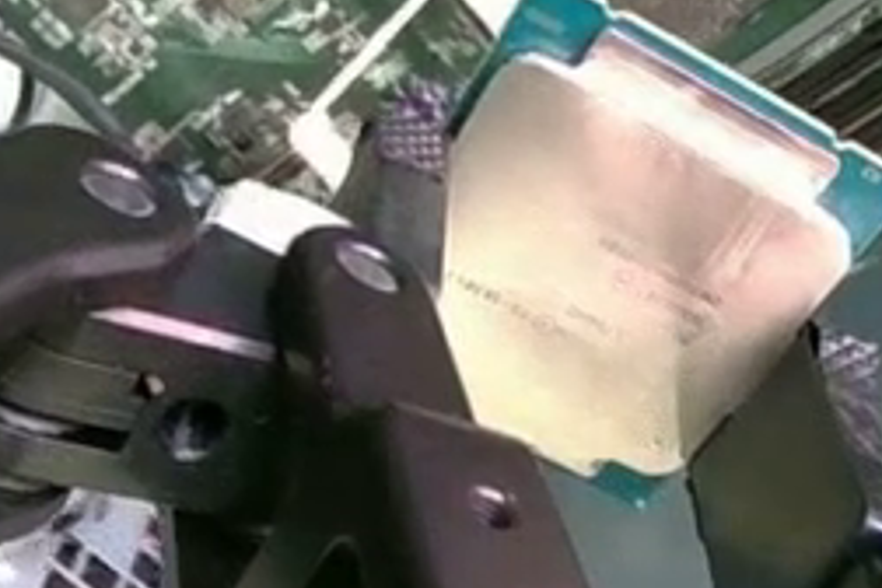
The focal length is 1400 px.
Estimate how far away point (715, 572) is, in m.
0.15
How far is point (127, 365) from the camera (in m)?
0.10
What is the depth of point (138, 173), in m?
0.11
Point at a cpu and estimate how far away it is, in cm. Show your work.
Pixel: (642, 232)
Edge pixels: (446, 151), (782, 346)
Size in pixels = √((782 - 446)² + (346 - 151)²) = 388 px
True size ≈ 4.2 cm
Distance = focal length × true size / size in pixels = 1400 × 4.2 / 388 = 15.2 cm
